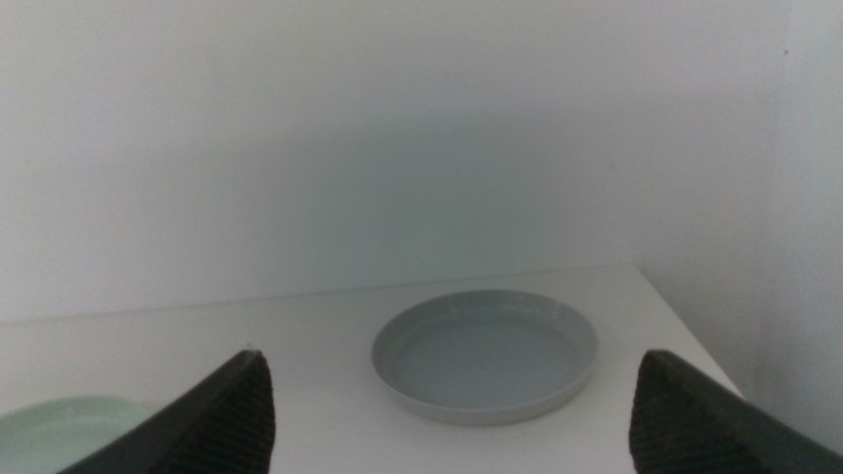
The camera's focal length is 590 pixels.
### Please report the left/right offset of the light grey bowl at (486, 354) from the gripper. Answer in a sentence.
The lateral shift required before the jaws line up with the light grey bowl at (486, 354) is 50 mm right.

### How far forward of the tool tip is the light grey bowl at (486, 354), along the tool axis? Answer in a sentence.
Along where the gripper points, the separation between its tips and the light grey bowl at (486, 354) is 343 mm.

